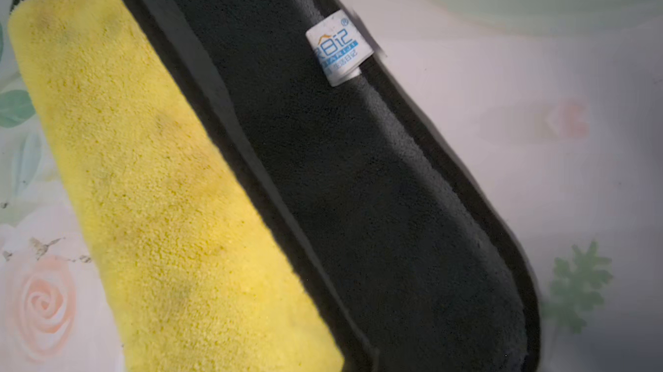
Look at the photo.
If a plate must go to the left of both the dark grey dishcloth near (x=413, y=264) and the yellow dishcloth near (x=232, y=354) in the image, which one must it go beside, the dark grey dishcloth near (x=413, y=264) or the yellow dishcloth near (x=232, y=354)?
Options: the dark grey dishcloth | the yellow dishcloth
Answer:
the yellow dishcloth
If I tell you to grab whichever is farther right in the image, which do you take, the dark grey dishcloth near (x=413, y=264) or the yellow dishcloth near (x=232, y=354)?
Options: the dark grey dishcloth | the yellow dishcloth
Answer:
the dark grey dishcloth
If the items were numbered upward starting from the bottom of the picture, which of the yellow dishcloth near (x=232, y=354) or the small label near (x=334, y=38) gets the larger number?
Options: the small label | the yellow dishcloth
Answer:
the small label
